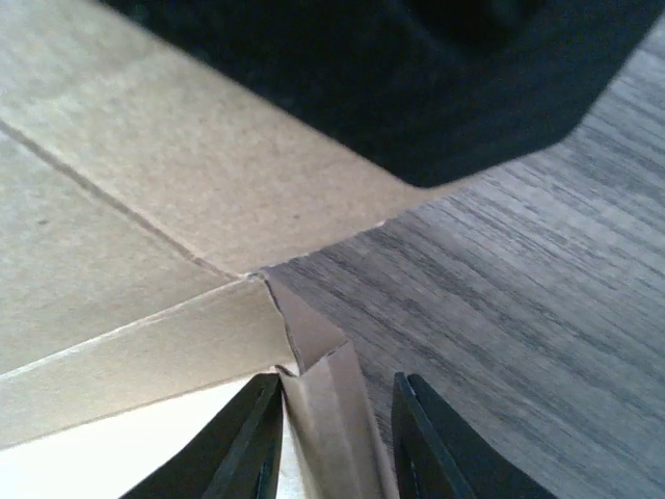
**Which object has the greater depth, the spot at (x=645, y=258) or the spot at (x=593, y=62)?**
spot at (x=645, y=258)

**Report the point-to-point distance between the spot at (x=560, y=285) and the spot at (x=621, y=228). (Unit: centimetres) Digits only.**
2.5

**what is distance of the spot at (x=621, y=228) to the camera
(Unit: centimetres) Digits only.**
12.1

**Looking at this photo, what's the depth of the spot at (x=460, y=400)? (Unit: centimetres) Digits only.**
12.3

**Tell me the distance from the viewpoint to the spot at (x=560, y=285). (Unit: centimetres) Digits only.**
12.2

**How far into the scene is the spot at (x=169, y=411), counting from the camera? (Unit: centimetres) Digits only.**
13.2

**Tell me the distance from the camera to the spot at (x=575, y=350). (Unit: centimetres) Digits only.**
12.0

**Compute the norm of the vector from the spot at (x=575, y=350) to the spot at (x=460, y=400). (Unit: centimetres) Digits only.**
3.7

